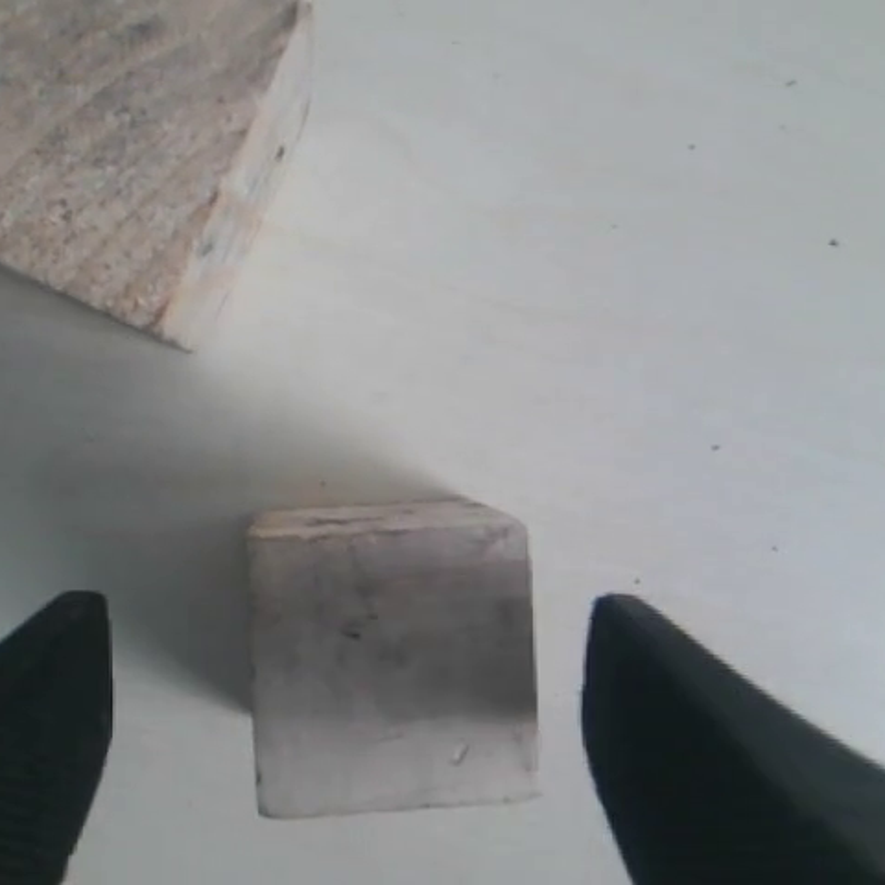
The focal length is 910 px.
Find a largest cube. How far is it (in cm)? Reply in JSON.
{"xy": [395, 673], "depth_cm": 11.4}
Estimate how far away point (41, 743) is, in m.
0.10
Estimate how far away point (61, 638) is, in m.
0.10
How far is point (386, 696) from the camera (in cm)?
11.4
